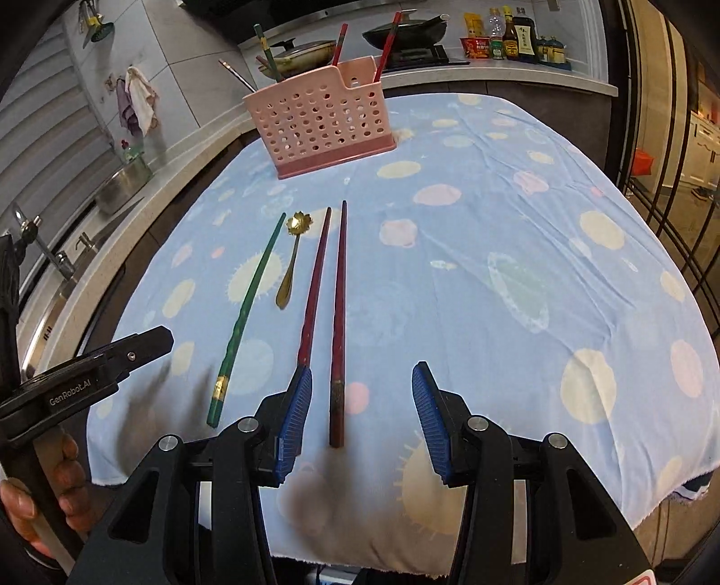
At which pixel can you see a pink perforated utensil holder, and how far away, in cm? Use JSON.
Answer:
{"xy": [322, 127], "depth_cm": 32.9}

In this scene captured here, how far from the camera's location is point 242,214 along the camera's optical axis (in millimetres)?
343

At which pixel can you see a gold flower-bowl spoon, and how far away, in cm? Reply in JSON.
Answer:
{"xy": [291, 266], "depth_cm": 24.6}

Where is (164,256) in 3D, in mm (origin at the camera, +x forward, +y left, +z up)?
(358, 311, 73)

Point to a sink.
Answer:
[59, 271]

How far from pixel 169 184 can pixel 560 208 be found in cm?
71.6

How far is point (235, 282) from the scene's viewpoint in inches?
10.01

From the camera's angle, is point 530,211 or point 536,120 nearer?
point 530,211

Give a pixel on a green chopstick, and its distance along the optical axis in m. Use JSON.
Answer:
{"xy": [243, 315], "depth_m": 0.223}

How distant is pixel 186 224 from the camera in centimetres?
40.1

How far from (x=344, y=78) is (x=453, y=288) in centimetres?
35.2

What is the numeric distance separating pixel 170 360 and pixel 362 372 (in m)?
0.189

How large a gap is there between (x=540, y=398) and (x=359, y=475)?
0.107m

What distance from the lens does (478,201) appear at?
23.7cm

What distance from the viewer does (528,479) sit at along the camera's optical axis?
2.38 inches

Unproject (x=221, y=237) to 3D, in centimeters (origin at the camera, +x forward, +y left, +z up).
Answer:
(32.3, 18.1, 8.5)

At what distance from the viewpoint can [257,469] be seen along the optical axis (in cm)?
6.3

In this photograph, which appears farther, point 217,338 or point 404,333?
point 217,338

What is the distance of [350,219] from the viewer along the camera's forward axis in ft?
0.875

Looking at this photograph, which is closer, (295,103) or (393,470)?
(393,470)

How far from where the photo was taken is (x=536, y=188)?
0.232m
